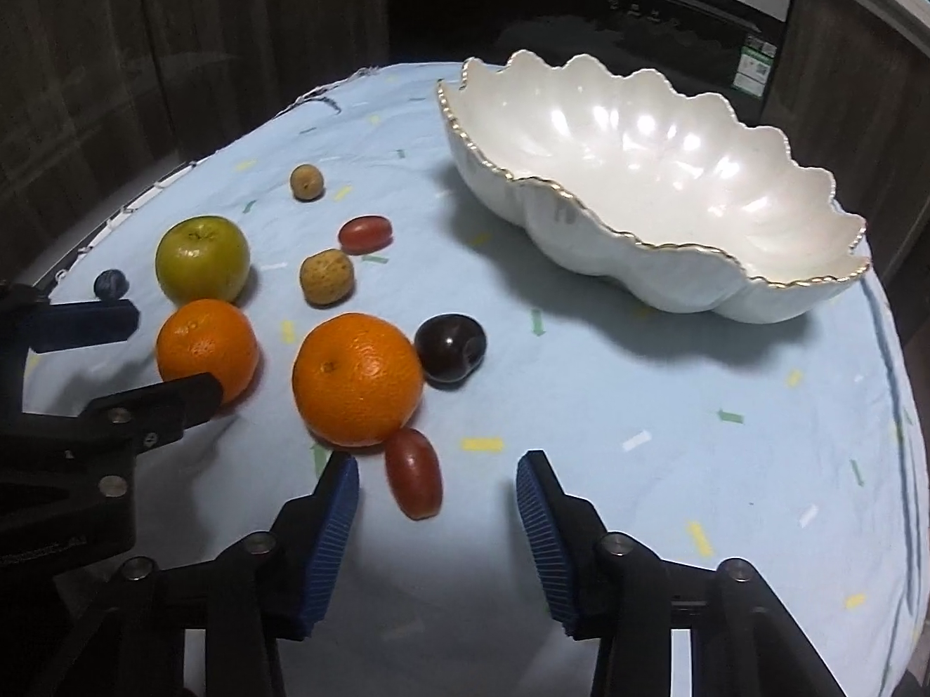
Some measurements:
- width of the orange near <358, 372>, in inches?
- About 1.7 in, judging by the image.
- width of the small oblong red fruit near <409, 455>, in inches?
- About 0.7 in, judging by the image.
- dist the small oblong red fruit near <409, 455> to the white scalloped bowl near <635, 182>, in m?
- I get 0.257 m.
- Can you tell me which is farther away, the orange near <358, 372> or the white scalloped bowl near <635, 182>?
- That would be the white scalloped bowl.
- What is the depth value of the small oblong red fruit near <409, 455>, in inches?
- Looks like 5.4 in.
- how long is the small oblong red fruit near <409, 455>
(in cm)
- I'd guess 3.1 cm.
